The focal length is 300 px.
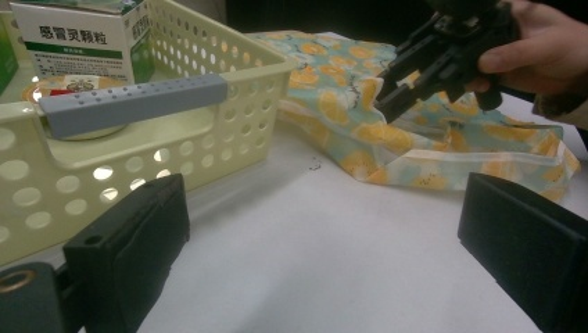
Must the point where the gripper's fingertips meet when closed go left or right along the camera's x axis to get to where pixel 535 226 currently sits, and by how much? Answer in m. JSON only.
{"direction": "right", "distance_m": 0.044}

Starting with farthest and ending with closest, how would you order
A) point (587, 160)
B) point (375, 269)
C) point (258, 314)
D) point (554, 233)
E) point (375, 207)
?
point (587, 160)
point (375, 207)
point (375, 269)
point (258, 314)
point (554, 233)

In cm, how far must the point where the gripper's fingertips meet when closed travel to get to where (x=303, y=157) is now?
14.8

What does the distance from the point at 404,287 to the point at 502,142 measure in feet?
0.628

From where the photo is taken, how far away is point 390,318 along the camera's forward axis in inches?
6.23

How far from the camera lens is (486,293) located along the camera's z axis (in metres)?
0.181

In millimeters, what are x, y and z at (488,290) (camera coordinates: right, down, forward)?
(120, 76, 184)

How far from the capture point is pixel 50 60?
251mm

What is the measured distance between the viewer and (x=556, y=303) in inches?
2.43

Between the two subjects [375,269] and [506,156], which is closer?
[375,269]

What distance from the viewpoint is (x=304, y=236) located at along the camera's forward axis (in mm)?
192

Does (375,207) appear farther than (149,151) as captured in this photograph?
Yes

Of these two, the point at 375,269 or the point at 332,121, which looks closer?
the point at 375,269

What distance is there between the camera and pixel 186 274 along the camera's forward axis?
0.158 meters

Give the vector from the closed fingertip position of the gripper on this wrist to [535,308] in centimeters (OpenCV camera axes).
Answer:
(4.5, 2.4, -4.7)

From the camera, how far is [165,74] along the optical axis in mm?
335

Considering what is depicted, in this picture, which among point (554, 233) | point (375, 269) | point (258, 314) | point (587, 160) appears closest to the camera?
point (554, 233)

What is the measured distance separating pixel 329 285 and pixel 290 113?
0.501 ft

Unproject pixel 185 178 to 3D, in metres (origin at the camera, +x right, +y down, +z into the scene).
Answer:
(-0.070, 0.007, 0.193)

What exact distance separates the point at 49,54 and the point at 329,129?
24.2cm

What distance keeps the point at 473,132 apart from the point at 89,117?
0.297 meters

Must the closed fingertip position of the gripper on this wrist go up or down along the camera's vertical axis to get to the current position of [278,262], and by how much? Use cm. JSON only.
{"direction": "down", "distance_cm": 4.8}

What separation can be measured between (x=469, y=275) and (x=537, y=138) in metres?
0.169

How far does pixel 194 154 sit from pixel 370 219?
0.128 meters

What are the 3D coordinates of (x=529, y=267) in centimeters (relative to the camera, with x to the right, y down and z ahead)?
(5.3, 2.3, 6.8)

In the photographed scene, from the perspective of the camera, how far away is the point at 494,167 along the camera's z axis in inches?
9.27

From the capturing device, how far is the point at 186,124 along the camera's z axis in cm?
26.8
